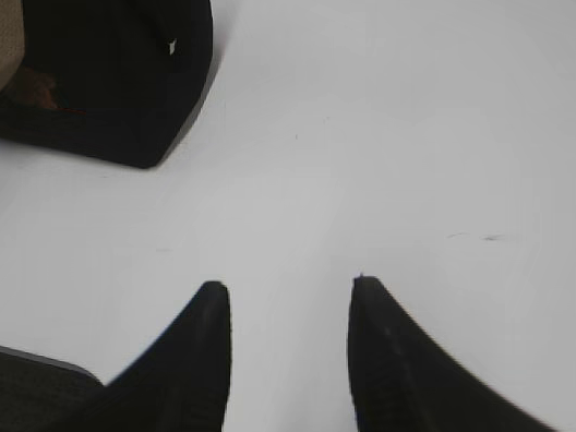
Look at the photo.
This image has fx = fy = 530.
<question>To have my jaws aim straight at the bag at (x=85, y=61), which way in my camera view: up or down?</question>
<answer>up</answer>
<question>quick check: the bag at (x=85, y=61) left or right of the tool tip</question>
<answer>left</answer>
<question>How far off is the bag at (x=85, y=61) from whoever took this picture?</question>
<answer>~354 mm</answer>
